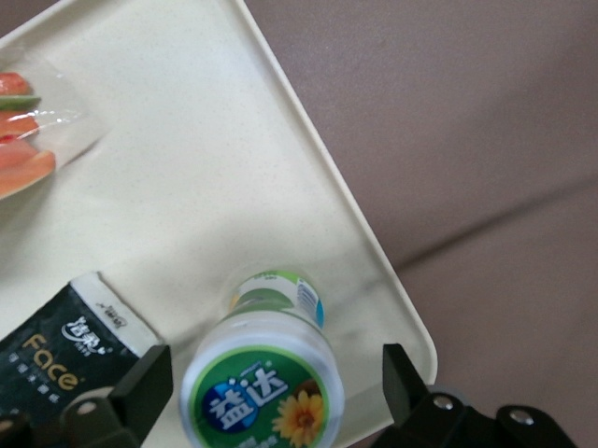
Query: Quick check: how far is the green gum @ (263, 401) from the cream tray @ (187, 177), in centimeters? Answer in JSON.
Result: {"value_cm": 12}
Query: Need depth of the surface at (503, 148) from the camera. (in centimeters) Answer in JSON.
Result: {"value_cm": 19}
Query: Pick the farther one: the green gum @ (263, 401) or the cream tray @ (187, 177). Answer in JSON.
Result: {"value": "cream tray"}
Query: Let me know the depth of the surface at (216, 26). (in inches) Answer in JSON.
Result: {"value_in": 7}
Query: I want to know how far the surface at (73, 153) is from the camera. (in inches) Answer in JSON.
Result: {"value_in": 7}
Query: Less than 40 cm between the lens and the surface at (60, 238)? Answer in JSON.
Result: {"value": true}
